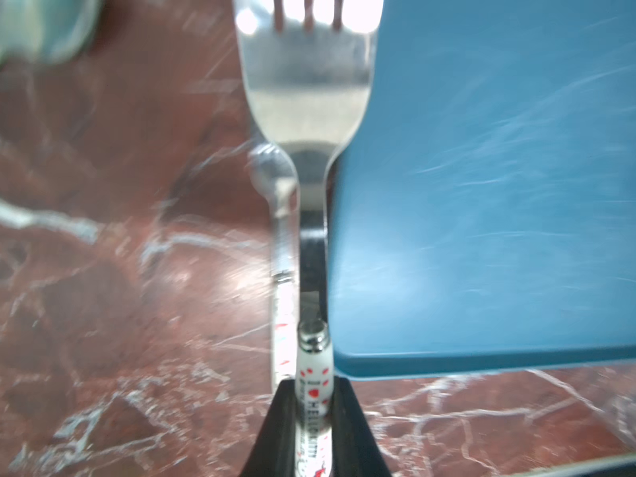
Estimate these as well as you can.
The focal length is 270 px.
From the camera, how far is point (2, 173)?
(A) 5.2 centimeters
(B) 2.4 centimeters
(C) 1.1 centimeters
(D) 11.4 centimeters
(D)
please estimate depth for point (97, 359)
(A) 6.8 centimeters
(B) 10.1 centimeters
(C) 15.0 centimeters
(C)
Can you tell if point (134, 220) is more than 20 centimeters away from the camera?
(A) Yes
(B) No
(B)
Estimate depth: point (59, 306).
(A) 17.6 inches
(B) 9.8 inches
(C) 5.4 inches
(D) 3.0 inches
(C)
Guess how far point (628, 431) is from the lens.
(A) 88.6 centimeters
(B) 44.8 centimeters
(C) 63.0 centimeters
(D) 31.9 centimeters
(D)
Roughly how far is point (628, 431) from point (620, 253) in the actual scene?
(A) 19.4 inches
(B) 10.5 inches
(B)
